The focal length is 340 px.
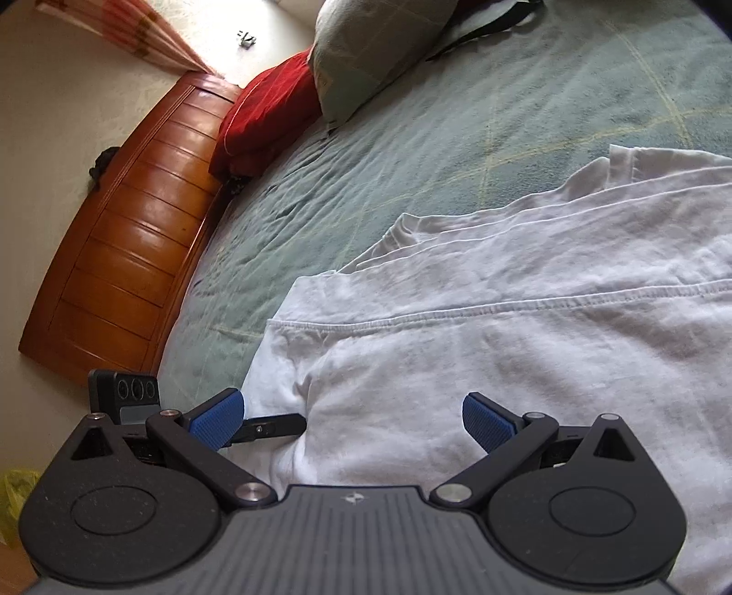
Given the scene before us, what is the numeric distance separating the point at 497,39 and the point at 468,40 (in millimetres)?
75

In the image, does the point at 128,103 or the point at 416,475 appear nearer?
the point at 416,475

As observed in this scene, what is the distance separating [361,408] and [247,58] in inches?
84.72

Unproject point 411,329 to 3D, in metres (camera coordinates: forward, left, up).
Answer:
(0.217, -0.037, -0.010)

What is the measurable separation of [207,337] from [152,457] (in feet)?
1.98

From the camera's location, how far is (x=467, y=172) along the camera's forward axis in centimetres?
25.3

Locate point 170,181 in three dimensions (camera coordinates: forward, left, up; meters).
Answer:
(1.139, 0.730, 0.527)

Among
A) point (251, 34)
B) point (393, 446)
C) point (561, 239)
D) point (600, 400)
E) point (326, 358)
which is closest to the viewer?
point (600, 400)

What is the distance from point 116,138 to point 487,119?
150.5 centimetres

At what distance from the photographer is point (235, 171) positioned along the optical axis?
1.03m

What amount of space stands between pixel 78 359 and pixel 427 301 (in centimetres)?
119.1

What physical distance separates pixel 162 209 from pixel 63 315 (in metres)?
0.55

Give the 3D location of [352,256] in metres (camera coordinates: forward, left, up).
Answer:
(0.337, 0.001, 0.058)

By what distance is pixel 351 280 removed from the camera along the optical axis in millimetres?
309

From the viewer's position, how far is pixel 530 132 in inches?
8.39

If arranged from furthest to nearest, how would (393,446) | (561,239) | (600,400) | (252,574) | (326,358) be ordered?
1. (326,358)
2. (393,446)
3. (561,239)
4. (600,400)
5. (252,574)

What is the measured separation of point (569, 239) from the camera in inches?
6.05

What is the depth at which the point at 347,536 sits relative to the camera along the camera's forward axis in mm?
46

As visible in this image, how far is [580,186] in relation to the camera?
15.6cm

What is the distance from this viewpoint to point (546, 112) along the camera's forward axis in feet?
0.68

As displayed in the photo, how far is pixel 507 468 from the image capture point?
63 mm

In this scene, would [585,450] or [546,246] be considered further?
[546,246]

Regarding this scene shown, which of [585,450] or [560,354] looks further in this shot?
[560,354]
